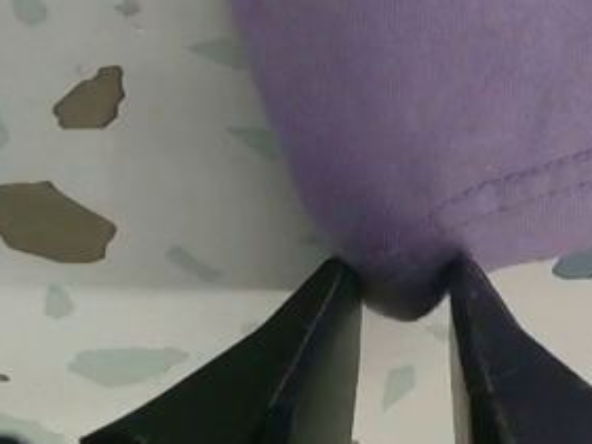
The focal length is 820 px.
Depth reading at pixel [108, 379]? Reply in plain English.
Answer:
It's 17.0 cm away.
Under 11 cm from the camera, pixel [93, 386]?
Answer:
No
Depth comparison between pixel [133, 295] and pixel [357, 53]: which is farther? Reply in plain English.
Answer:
Probably pixel [133, 295].
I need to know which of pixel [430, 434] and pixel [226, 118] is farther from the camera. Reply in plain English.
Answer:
Pixel [226, 118] is more distant.
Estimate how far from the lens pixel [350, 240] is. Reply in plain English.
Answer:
Depth: 14.4 cm.
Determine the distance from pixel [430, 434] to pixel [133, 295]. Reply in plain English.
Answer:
About 8.9 cm, straight-line.
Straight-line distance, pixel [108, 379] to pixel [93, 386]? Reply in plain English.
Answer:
Best guess: 0.3 cm.
